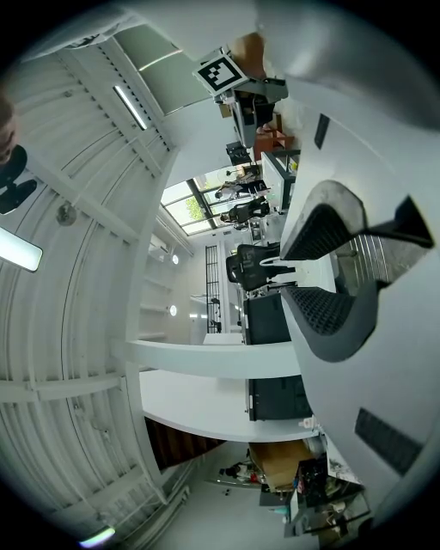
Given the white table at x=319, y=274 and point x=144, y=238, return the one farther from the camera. point x=144, y=238
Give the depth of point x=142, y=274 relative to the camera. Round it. 1.7 metres
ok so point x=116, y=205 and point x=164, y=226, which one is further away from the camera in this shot point x=164, y=226
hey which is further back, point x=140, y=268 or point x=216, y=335 point x=216, y=335
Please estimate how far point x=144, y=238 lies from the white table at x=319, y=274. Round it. 2.2 metres
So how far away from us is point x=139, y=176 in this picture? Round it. 2.1 metres
